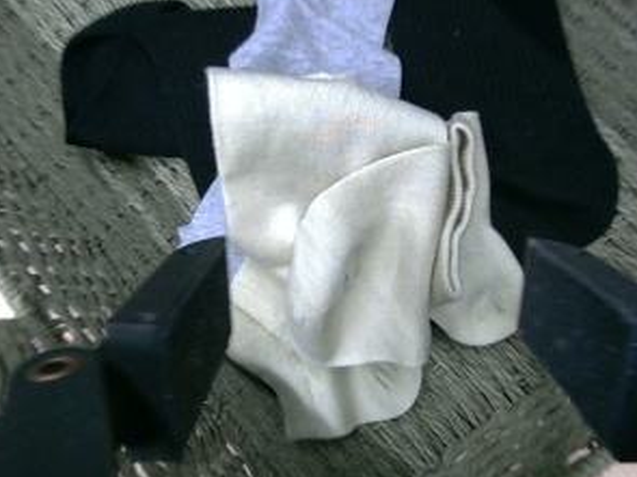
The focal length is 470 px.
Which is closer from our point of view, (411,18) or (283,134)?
(283,134)

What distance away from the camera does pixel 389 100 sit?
16.2cm

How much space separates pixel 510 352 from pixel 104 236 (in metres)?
0.199

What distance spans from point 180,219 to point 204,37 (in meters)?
0.085

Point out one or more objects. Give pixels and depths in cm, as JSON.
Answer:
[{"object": "cream sock", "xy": [353, 262], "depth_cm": 16.9}]

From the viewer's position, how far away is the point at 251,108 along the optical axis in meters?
0.145

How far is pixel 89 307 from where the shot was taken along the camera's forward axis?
198mm

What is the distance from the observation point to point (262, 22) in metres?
0.200

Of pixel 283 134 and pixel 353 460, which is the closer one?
pixel 283 134

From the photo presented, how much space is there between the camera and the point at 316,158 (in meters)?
0.159

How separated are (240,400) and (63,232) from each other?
0.114 metres

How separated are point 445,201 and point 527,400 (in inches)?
3.73

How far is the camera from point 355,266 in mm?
170

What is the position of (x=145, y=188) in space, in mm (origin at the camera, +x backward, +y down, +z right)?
(-235, -25, -85)

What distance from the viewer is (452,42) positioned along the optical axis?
0.201 metres

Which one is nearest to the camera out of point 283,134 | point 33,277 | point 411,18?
point 283,134

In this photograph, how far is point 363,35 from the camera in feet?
0.677

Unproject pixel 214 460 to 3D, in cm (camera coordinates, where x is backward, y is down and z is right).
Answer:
(-19.0, 9.0, -4.2)
